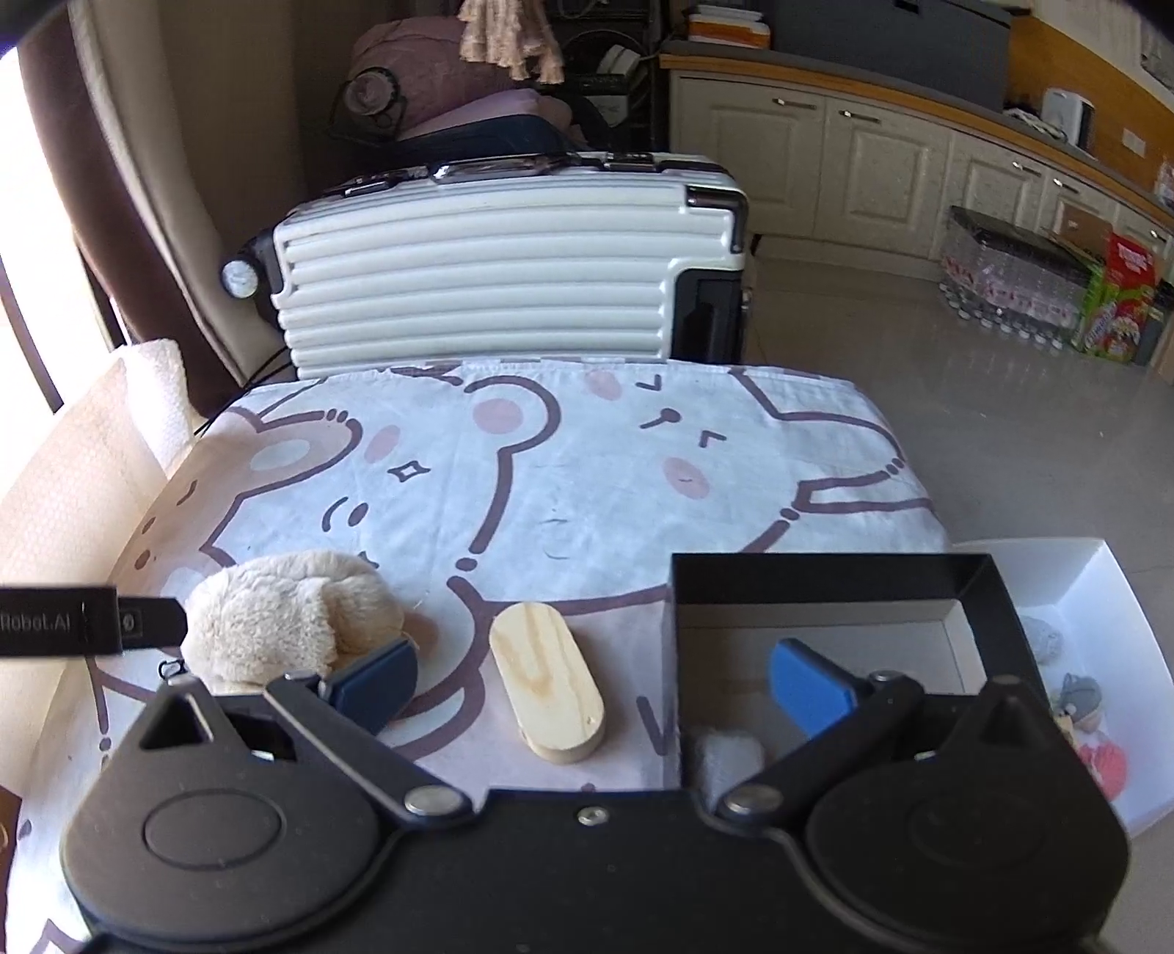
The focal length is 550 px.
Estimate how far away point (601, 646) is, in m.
0.31
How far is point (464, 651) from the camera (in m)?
0.31
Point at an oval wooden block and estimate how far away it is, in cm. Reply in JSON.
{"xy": [556, 700], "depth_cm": 26.7}
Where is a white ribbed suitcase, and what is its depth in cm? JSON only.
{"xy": [580, 253], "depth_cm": 45.4}
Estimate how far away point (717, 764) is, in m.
0.22
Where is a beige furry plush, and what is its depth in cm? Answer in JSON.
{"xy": [266, 617], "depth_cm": 24.8}
